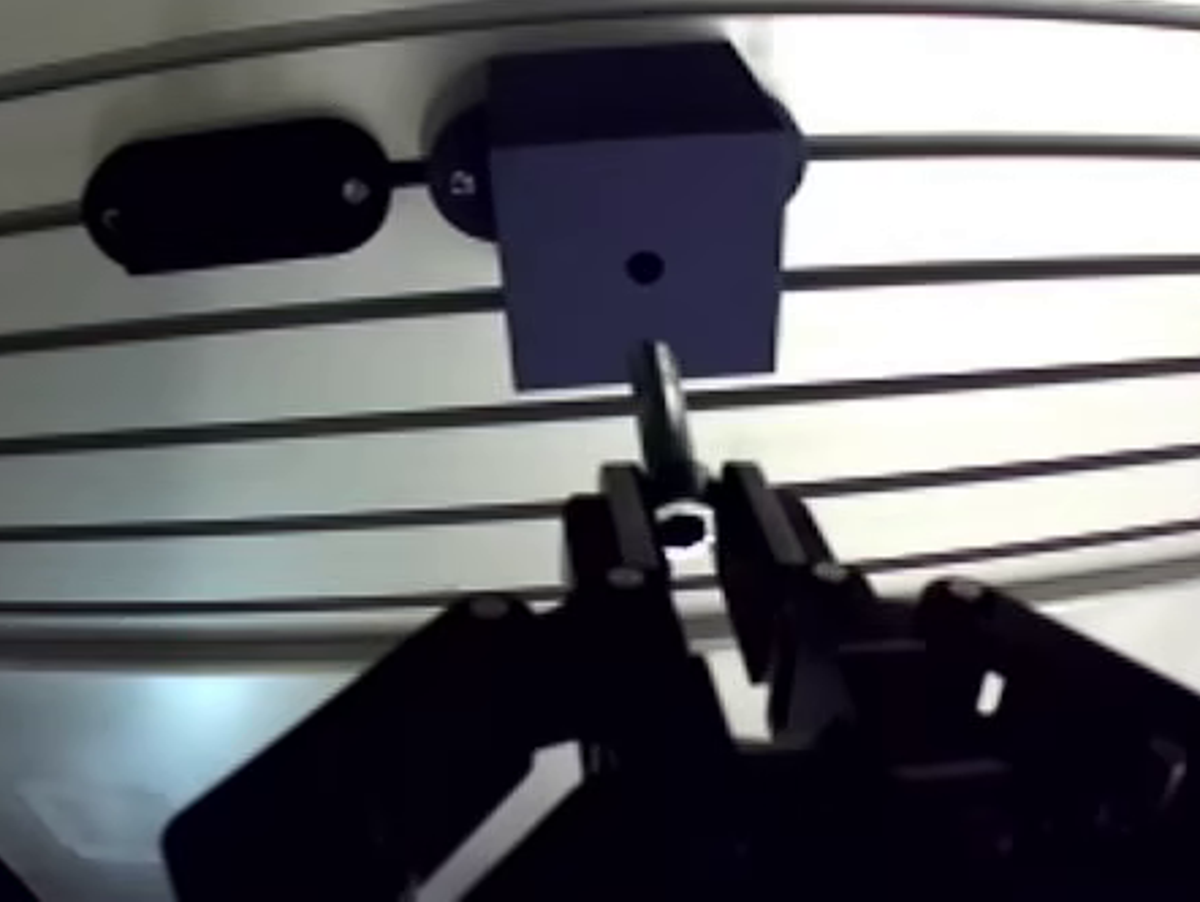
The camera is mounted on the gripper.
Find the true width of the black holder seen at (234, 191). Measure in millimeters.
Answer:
44
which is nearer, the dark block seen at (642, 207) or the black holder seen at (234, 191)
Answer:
dark block
